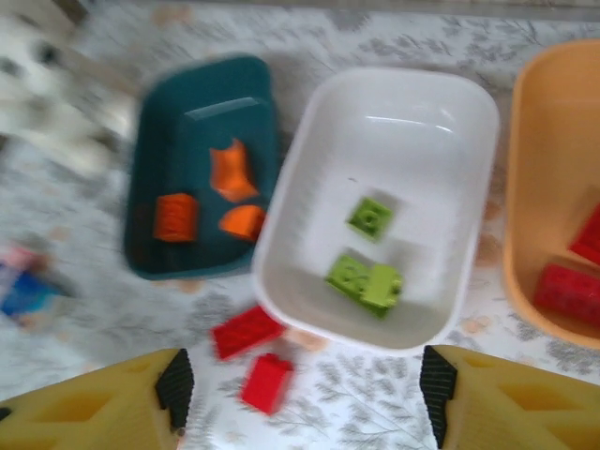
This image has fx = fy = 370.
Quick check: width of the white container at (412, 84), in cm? 16.5 cm
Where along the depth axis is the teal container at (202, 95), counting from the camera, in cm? 44.1 cm
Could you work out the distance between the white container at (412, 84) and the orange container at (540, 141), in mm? 131 mm
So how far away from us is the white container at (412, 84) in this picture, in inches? 13.4 in
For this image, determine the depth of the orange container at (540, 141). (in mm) 338 mm
